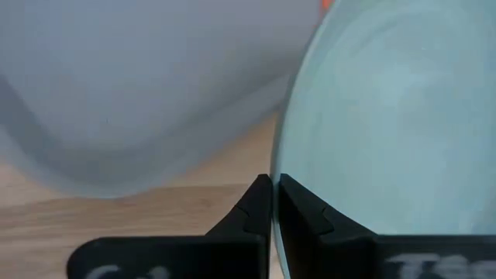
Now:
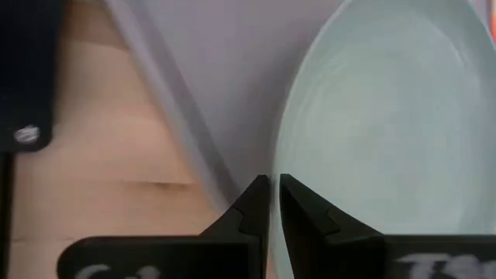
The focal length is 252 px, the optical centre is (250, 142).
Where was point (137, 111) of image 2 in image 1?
out of view
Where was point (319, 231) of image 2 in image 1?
on the gripper
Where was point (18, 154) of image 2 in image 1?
out of view
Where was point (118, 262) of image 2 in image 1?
on the gripper
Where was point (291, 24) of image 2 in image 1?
out of view
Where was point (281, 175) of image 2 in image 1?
on the gripper
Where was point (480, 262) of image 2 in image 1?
on the gripper
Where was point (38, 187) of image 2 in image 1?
out of view
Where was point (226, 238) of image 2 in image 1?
on the gripper
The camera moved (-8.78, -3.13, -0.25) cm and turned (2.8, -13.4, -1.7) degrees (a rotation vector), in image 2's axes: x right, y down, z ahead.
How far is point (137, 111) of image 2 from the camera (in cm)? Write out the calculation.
In image 1: out of view, so can't triangulate
Depth ≈ 17.2 cm
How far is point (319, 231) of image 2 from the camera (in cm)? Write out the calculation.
In image 1: it moves with the camera, so can't triangulate
Depth ≈ 6.0 cm
